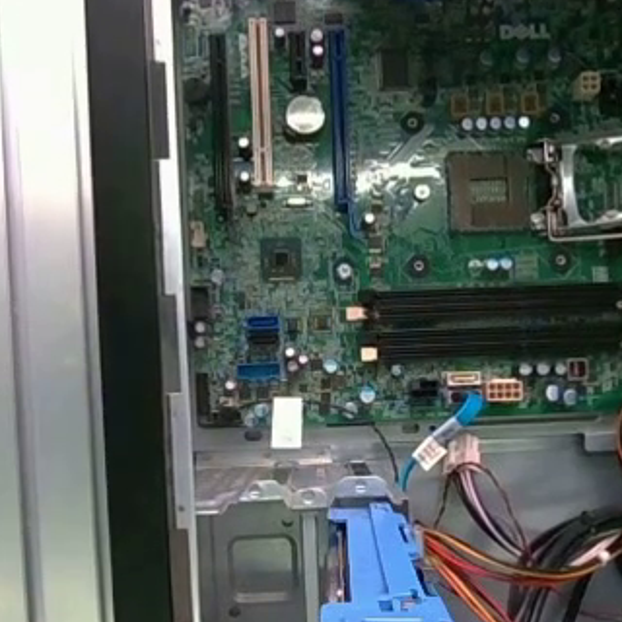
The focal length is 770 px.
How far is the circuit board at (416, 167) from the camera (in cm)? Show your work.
Real size ≈ 21.9 cm
Opposite edges: (412, 1), (424, 417)
Size in the image = √((424 - 412)² + (417 - 1)²) = 416 px
Distance = focal length × real size / size in the image = 770 × 21.9 / 416 = 40.5 cm
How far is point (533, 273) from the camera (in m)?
0.403
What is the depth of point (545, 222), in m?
0.401
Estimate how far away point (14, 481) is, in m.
0.419
